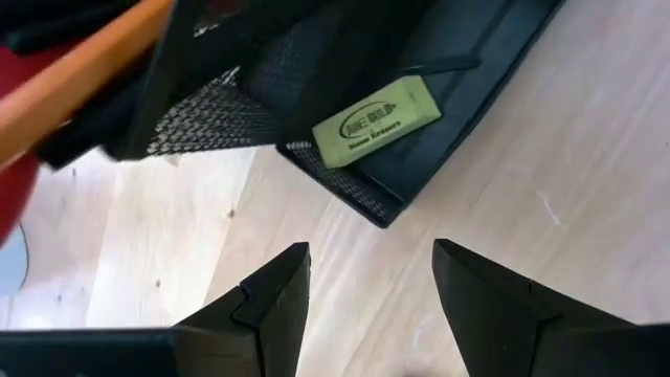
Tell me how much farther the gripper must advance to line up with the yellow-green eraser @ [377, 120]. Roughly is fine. 0.04 meters
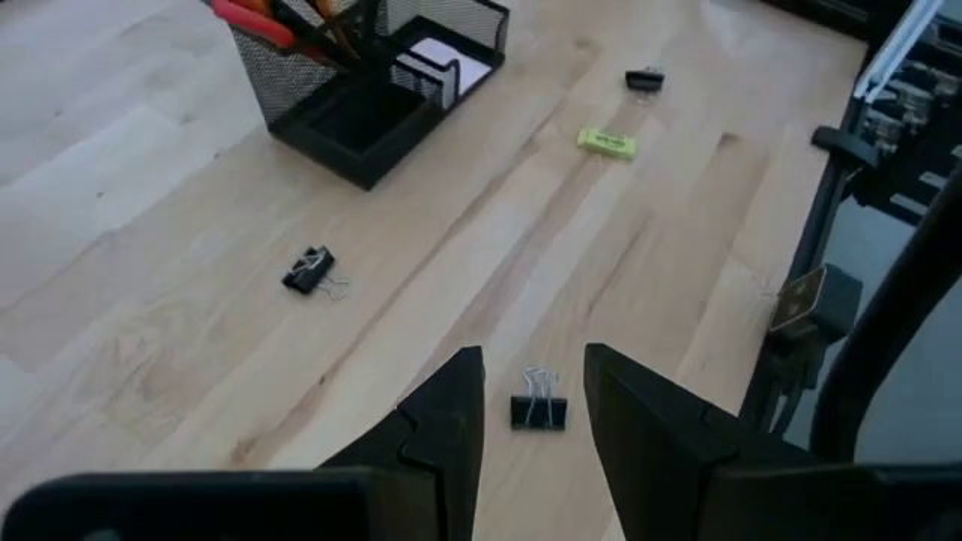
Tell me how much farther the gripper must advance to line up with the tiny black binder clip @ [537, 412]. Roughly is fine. 0.15 meters
